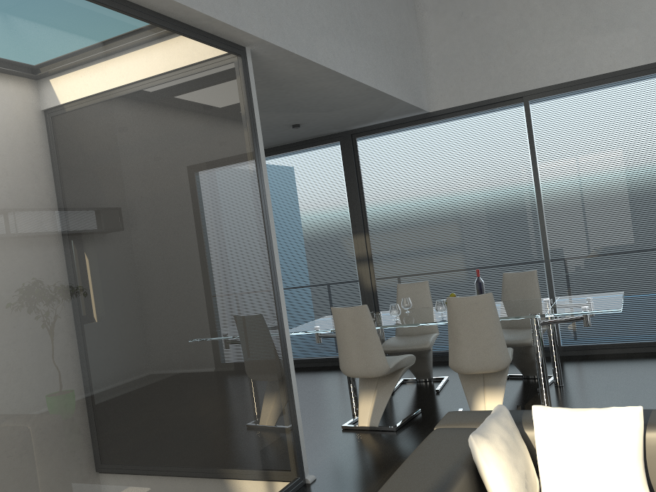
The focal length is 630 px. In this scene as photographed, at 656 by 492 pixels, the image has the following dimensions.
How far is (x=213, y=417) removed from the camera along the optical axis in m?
3.16

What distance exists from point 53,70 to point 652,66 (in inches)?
210

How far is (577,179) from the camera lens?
20.2ft

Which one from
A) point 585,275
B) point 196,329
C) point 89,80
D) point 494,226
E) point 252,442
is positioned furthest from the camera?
point 494,226

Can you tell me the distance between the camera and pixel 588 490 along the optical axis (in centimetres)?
213

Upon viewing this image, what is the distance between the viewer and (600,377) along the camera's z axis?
5.32 m

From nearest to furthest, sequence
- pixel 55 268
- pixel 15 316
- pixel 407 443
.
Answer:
pixel 15 316, pixel 55 268, pixel 407 443

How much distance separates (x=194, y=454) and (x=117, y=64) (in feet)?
6.05

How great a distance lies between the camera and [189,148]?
3263mm

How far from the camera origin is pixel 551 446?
222 centimetres

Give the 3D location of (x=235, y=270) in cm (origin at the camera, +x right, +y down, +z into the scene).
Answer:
(-51, 13, 349)

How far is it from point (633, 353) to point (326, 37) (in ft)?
13.6

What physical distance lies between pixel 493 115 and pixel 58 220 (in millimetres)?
5043

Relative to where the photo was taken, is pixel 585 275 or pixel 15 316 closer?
pixel 15 316

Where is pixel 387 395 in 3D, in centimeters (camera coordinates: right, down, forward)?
(46, 115, 484)

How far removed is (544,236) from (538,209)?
0.28m

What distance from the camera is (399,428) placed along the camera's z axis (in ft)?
15.4

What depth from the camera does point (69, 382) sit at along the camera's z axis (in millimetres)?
2428

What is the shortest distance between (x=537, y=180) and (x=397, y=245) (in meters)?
1.65

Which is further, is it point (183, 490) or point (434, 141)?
point (434, 141)

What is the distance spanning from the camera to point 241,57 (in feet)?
12.5

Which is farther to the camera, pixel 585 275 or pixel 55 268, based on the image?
pixel 585 275

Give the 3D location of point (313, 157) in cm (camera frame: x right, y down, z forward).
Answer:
(-17, -105, 744)
